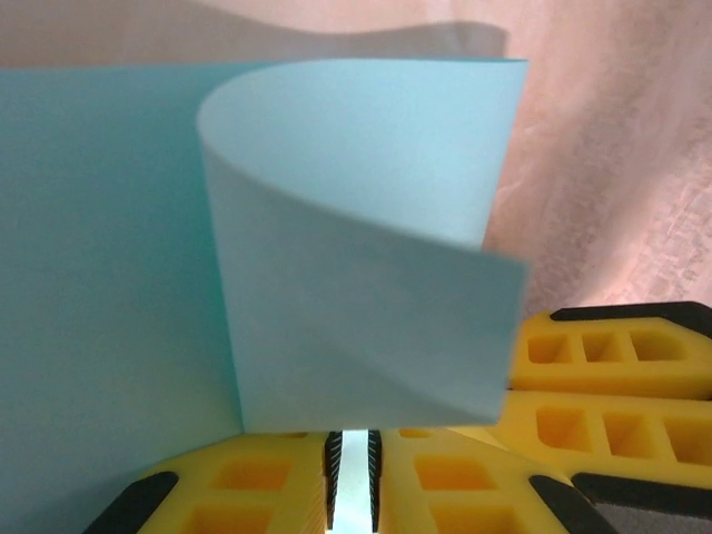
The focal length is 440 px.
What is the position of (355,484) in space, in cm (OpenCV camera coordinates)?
(0.2, 5.2, 10.5)

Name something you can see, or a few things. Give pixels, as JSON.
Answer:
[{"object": "paper", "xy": [356, 223]}]

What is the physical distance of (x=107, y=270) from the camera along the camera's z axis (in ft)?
0.164

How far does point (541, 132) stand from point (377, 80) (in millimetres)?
55

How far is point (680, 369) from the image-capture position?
0.311 ft

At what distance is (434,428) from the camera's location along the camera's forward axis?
0.258 feet

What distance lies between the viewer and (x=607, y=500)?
0.252ft

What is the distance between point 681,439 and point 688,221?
193 millimetres

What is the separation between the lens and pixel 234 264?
0.192ft

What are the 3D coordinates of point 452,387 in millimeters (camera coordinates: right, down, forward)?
(17, 19, 72)

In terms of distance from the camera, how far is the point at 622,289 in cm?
20.0

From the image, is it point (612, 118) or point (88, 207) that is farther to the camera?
point (612, 118)

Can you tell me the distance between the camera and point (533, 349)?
114mm

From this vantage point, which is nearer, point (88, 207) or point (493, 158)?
point (88, 207)

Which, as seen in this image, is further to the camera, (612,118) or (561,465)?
(612,118)

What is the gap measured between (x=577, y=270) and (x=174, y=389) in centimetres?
13.9

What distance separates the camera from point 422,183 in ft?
0.246
